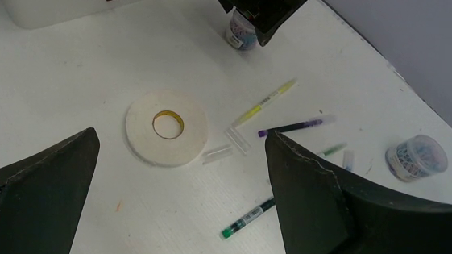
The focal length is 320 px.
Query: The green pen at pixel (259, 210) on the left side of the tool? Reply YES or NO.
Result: NO
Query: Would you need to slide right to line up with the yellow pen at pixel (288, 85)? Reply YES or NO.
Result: YES
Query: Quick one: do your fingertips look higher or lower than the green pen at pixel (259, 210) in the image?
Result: In the image, the fingertips appear higher than the green pen at pixel (259, 210).
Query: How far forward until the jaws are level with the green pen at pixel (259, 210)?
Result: Roughly 62 mm ahead of the tips.
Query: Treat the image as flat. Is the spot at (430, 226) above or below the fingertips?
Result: The spot at (430, 226) appears below the fingertips in the image.
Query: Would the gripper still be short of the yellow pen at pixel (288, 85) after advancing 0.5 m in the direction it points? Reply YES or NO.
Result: NO
